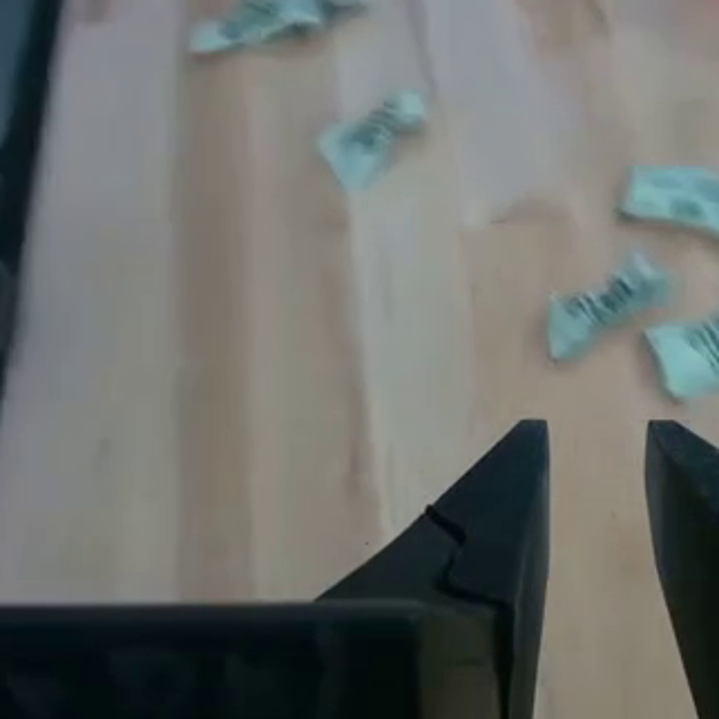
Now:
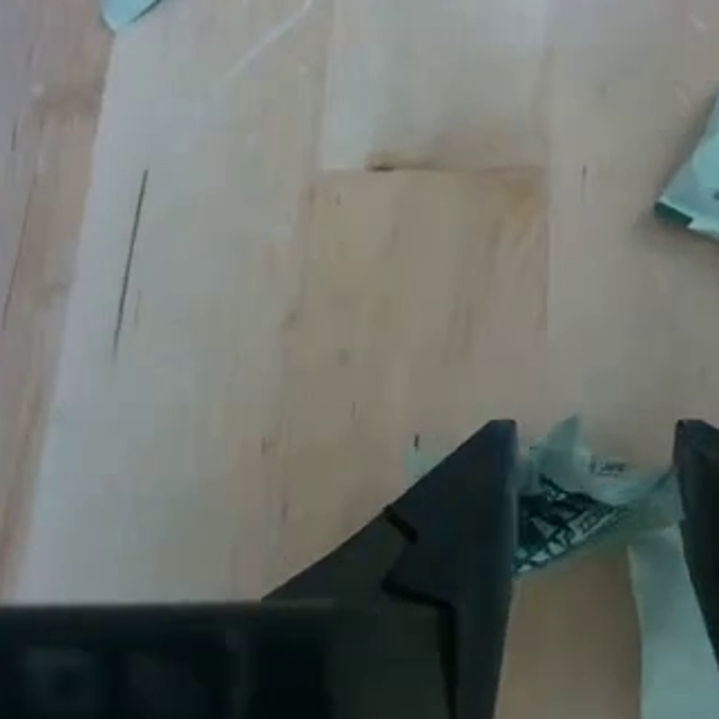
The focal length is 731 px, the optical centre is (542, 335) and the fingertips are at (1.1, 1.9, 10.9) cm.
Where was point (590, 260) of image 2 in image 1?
[597, 239]
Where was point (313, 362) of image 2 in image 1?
[487, 304]
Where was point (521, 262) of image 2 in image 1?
[568, 245]
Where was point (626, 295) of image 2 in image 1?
[616, 249]
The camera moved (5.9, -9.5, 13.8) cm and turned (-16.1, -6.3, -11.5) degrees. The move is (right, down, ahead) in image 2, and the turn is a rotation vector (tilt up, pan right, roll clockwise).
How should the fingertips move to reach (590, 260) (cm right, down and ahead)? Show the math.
In image 1: (597, 239)
Lens distortion: small
Without the rotation = (597, 239) rotated by (16.1, 6.3, 11.5) degrees = (728, 37)
Shift in y = 37 - 260 = -223 px
Pixels from centre = 37 - 335 = -298 px
Depth = (focal length * move down - pixels from centre * move ahead) / shift = (731 * (-9.5) - (-298) * 13.8) / (-223) = (-6944.5 - (-4112.4)) / (-223) = -2832.1 / (-223) = 12.7 cm
Right of the camera = (x - centre x) * depth / focal length = (590 - 542) * 12.7 / 731 = 0.8 cm
Down from the camera = (y - centre y) * depth / focal length = (260 - 335) * 12.7 / 731 = -1.3 cm
Offset = (right, down, depth) - fingertips = (0.8, -1.3, 12.7) - (1.1, 1.9, 10.9) = (-0.3, -3.2, 1.8) cm
Would closing now pinch that exact spot? no
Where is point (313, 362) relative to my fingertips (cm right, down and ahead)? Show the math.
In image 1: (487, 304)
Lens distortion: small
Without the rotation = (487, 304) rotated by (16.1, 6.3, 11.5) degrees = (596, 89)
Shift in x = 596 - 313 = 283 px
Pixels from centre = 596 - 542 = 54 px
Depth = (focal length * move right - pixels from centre * move ahead) / shift = (731 * 5.9 - 54 * 13.8) / 283 = (4312.9 - 745.2) / 283 = 3567.7 / 283 = 12.6 cm
Right of the camera = (x - centre x) * depth / focal length = (313 - 542) * 12.6 / 731 = -3.9 cm
Down from the camera = (y - centre y) * depth / focal length = (362 - 335) * 12.6 / 731 = 0.5 cm
Offset = (right, down, depth) - fingertips = (-3.9, 0.5, 12.6) - (1.1, 1.9, 10.9) = (-5.0, -1.4, 1.7) cm
Would closing now pinch that exact spot? no
